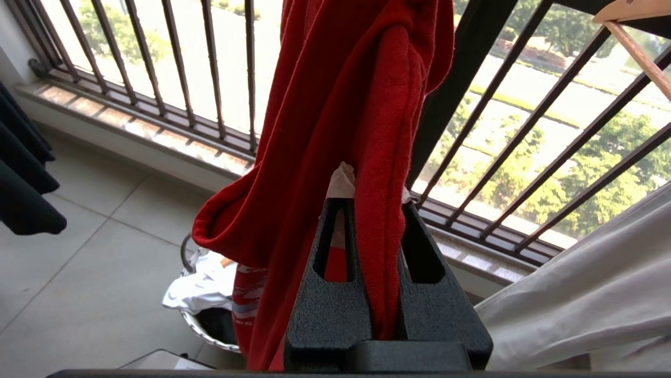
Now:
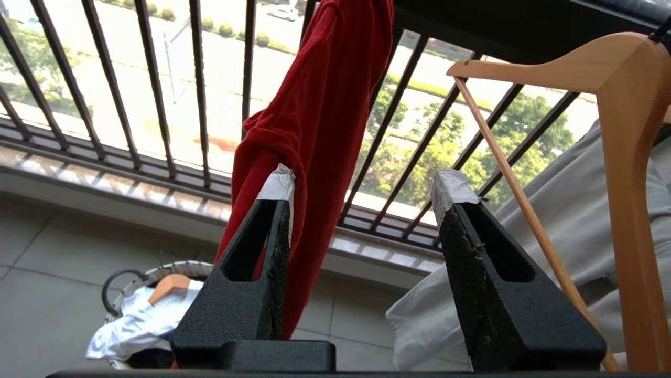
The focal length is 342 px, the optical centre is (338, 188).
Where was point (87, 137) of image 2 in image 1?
[183, 107]
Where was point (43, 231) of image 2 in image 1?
[137, 190]
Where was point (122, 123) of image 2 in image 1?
[214, 100]
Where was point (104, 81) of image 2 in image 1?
[205, 60]
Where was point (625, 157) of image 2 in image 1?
out of view
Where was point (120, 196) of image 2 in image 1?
[204, 164]
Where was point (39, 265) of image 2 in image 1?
[130, 220]
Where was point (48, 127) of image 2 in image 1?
[153, 95]
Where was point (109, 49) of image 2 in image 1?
[214, 31]
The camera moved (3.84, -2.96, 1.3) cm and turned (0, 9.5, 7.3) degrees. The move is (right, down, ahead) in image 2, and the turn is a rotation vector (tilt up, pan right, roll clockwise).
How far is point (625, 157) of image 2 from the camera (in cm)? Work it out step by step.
In image 1: out of view, so can't triangulate
Estimated depth ~ 22.9 cm
